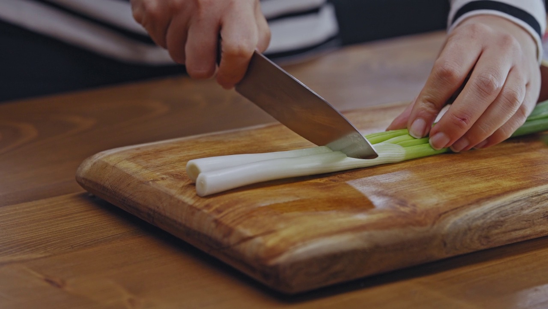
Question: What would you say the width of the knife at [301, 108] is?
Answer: around 1.6 inches

